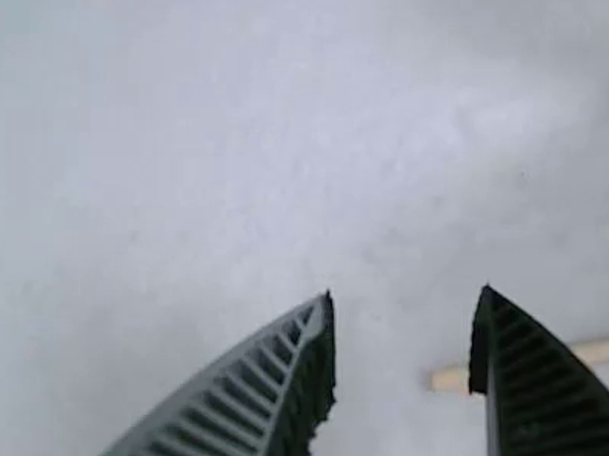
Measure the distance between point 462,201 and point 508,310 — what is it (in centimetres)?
7.5

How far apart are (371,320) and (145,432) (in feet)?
0.315

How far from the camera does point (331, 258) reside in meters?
0.199

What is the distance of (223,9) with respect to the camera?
0.248m

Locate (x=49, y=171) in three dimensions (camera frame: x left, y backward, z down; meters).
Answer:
(0.083, -0.236, -0.019)

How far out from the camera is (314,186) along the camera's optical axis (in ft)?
0.687

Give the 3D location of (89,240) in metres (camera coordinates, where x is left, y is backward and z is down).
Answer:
(0.065, -0.221, 0.003)

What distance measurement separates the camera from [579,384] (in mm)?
104

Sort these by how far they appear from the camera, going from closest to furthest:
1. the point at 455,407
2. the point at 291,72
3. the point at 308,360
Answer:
1. the point at 308,360
2. the point at 455,407
3. the point at 291,72

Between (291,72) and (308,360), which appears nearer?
(308,360)

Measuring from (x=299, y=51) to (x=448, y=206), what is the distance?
0.077 metres

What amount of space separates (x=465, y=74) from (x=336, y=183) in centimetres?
5.4

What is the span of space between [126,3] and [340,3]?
8.3 cm

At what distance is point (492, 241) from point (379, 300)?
35 millimetres

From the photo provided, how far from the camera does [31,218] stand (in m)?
0.230

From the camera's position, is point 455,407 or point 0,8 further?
point 0,8

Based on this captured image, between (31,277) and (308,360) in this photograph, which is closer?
(308,360)

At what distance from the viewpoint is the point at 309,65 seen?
22.9cm

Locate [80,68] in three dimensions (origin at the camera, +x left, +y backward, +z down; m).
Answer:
(0.079, -0.253, -0.057)

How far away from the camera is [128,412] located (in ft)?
0.643

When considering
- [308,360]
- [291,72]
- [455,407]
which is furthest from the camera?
[291,72]

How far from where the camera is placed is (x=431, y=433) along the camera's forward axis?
0.174 metres

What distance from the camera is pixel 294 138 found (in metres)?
0.218
